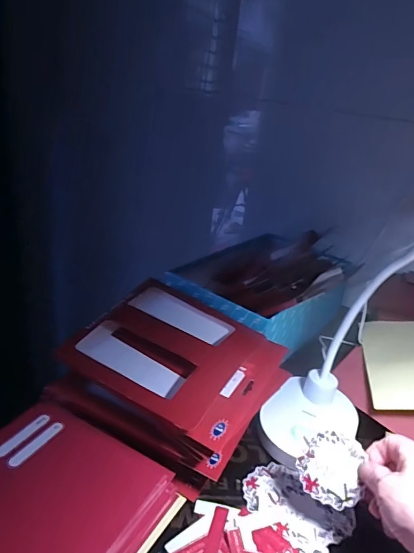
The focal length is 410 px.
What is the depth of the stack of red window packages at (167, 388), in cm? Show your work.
Opposite edges: (61, 347), (229, 461)
Actual size ≈ 26.0 cm
Size in the image = √((229 - 61)² + (461 - 347)²) = 203 px
Distance = focal length · actual size / size in the image = 410 · 26.0 / 203 = 52.5 cm
